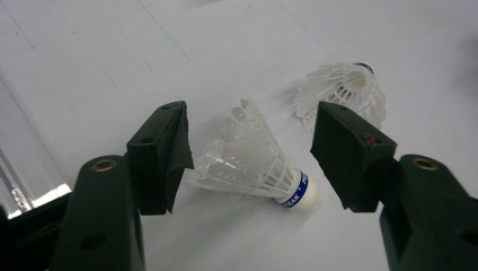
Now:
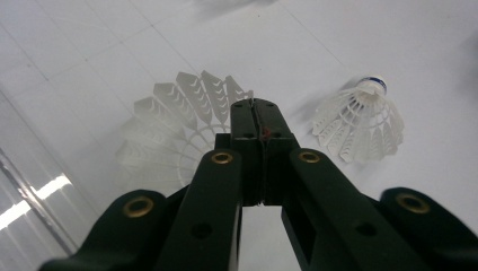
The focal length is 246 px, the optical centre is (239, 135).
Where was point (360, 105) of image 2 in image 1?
[347, 92]
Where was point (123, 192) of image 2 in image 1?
[93, 156]
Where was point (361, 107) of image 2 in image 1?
[348, 94]
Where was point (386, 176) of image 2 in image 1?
hidden
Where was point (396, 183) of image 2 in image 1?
hidden
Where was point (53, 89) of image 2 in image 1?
[37, 56]
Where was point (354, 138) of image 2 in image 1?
hidden
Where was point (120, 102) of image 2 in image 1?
[102, 72]
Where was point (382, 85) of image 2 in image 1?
[369, 70]
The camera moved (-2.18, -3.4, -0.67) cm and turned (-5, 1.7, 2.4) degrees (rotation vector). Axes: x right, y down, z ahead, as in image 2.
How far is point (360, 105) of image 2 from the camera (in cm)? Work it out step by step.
In image 1: (347, 92)
Lens distortion: small
Without the rotation = (347, 92) rotated by (5, -1.7, -2.4) degrees = (338, 66)
Disparity in y = 66 - 105 = -39 px
Pixels from centre = 66 - 135 = -69 px
Depth = (focal length * move down - pixels from centre * move ahead) / disparity = (246 * (-3.4) - (-69) * (-0.67)) / (-39) = (-836.4 - 46.23) / (-39) = -882.63 / (-39) = 22.6 cm
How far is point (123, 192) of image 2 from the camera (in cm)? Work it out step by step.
In image 1: (93, 156)
Lens distortion: small
Without the rotation = (93, 156) rotated by (5, -1.7, -2.4) degrees = (84, 141)
Disparity in y = 141 - 192 = -51 px
Pixels from centre = 141 - 135 = 6 px
Depth = (focal length * move down - pixels from centre * move ahead) / disparity = (246 * (-3.4) - 6 * (-0.67)) / (-51) = (-836.4 - (-4.02)) / (-51) = -832.38 / (-51) = 16.3 cm
